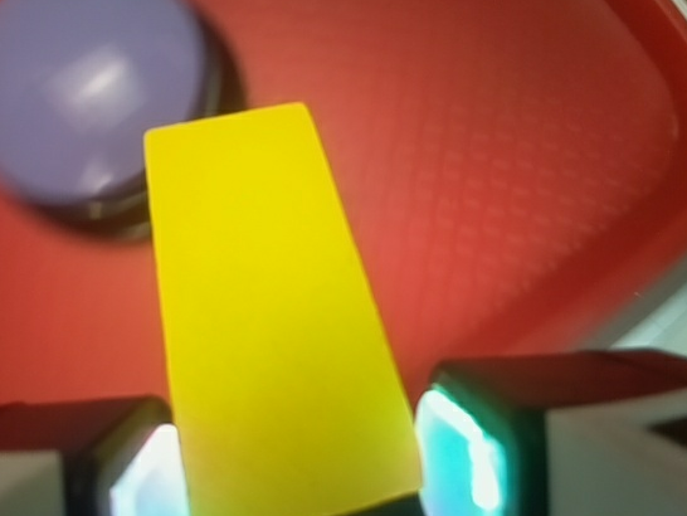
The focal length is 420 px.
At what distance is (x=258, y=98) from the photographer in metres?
0.144

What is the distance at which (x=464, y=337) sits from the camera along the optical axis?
143 mm

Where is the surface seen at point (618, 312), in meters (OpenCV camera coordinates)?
(0.087, 0.017, 0.133)

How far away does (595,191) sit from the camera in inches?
5.96

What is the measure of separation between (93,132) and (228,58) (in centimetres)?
6.2

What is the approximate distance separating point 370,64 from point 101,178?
9.8cm

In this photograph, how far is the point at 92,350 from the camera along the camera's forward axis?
0.132 meters

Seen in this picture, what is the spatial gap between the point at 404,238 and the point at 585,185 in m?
0.068

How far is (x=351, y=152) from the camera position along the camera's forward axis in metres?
0.145

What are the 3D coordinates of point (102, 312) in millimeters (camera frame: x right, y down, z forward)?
(-83, 19, 134)

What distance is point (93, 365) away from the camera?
132 millimetres

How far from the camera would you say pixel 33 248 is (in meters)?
0.134

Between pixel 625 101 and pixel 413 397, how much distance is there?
0.134 metres

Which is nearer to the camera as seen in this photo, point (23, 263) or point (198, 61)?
point (198, 61)

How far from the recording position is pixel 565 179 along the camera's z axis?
5.94 inches

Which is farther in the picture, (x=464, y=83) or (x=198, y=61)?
(x=464, y=83)

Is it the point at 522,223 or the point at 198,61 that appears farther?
the point at 522,223
